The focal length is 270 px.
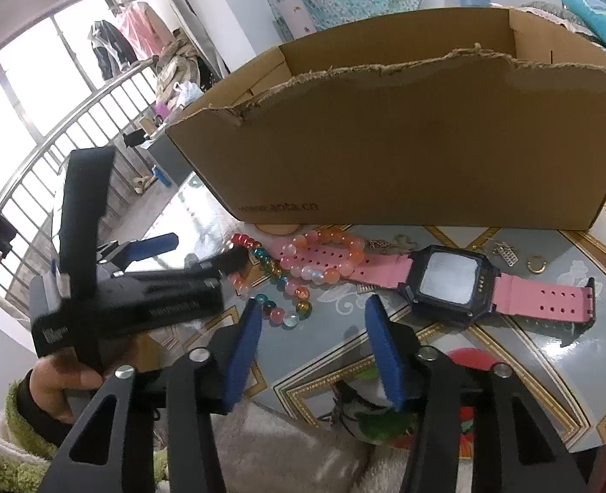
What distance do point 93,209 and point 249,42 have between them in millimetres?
1869

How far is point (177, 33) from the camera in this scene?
5.317 feet

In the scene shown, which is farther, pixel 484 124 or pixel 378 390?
pixel 378 390

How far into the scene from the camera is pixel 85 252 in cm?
12.3

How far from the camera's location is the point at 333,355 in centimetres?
14.2

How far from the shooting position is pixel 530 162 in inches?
3.36

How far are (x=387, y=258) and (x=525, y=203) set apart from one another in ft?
0.294

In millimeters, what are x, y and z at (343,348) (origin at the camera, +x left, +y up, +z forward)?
(-23, -58, 141)

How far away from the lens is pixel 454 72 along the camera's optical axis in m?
0.072

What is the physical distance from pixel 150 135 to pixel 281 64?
1.553m

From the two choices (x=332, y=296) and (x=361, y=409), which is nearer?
(x=361, y=409)

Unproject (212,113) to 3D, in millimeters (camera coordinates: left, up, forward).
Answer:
(53, 76, 133)

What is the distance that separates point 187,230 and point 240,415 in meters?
0.218

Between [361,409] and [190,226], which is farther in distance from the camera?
[190,226]

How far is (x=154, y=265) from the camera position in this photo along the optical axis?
0.999ft

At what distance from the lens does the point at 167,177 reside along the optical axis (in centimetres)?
185.0

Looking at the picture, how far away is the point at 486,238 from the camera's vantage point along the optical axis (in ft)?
0.453
